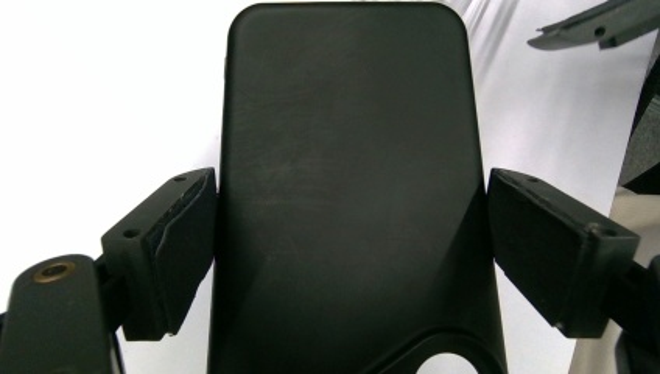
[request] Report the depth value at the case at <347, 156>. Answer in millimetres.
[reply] About 89 millimetres.
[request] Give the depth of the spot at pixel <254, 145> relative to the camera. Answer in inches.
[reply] About 3.5 inches.
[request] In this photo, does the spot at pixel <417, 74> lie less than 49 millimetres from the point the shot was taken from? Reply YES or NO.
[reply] NO
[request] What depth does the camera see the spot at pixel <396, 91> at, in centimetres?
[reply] 9.4 centimetres from the camera.
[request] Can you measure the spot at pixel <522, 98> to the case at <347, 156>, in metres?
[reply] Estimated: 0.230 metres.
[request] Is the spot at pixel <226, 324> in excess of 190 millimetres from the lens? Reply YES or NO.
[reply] NO
